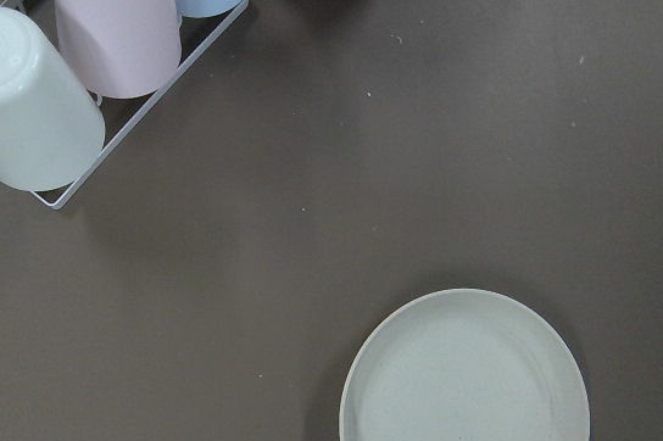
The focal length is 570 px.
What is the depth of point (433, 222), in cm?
46.5
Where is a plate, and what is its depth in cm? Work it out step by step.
Position in the image: (466, 413)
Endpoints: (340, 421), (589, 421)
Apparent size = 589 - 340 = 249 px
Actual size ≈ 20.4 cm
Depth = focal length · actual size / apparent size = 570 · 20.4 / 249 = 46.7 cm
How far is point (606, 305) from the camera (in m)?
0.477
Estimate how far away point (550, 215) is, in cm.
47.8
